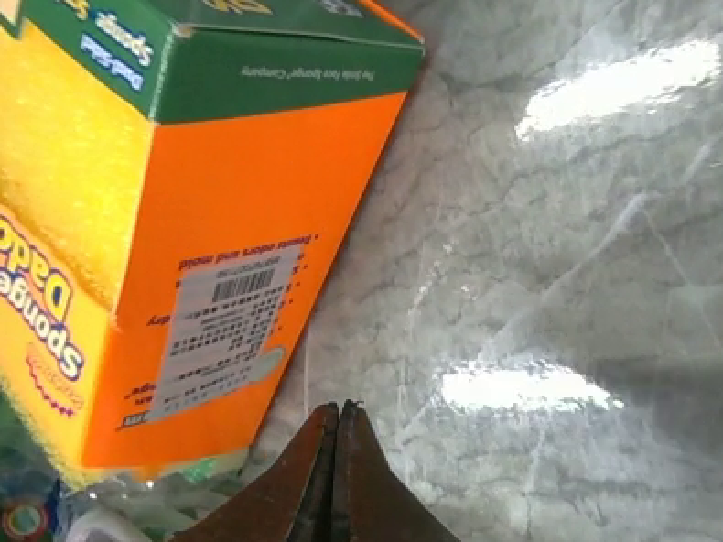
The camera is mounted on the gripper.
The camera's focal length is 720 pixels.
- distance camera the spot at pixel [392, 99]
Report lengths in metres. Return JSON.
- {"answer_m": 0.166}
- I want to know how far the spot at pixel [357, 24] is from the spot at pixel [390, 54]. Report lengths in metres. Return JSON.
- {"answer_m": 0.009}
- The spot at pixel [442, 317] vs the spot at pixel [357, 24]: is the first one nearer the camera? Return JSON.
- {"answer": false}
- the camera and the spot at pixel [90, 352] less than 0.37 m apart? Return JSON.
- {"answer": true}
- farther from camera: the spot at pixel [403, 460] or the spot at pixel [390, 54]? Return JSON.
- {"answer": "spot at pixel [403, 460]"}
